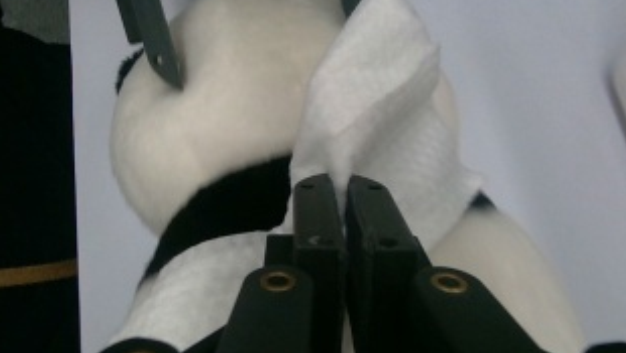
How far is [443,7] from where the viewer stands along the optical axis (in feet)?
1.027

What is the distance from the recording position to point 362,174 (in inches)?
5.27

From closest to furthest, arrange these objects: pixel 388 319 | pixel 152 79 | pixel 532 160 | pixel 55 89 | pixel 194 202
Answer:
pixel 388 319 → pixel 194 202 → pixel 152 79 → pixel 532 160 → pixel 55 89

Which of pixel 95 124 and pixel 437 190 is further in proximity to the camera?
pixel 95 124

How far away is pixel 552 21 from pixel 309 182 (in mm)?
298

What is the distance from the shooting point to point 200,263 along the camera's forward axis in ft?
0.325

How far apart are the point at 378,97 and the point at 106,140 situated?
0.542ft

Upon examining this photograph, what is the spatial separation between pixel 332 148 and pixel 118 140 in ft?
0.282

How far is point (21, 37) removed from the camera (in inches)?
13.84

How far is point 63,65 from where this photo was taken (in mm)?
350

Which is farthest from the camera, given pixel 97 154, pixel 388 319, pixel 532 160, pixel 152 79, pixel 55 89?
pixel 55 89

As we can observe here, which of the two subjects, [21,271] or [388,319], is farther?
[21,271]

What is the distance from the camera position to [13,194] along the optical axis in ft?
0.960

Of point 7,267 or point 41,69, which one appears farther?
point 41,69

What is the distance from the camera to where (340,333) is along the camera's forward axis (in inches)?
3.12

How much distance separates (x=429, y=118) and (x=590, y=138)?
18.9cm

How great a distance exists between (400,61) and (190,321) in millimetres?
103

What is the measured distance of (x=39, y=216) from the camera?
0.297 metres

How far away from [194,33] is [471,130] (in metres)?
0.183

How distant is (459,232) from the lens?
0.128 metres

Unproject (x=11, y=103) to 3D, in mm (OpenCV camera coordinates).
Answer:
(-216, -52, 303)

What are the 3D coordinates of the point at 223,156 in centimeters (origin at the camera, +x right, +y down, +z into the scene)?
(-2.9, -0.6, 13.8)

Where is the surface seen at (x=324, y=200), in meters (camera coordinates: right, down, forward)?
(0.002, 0.005, 0.095)
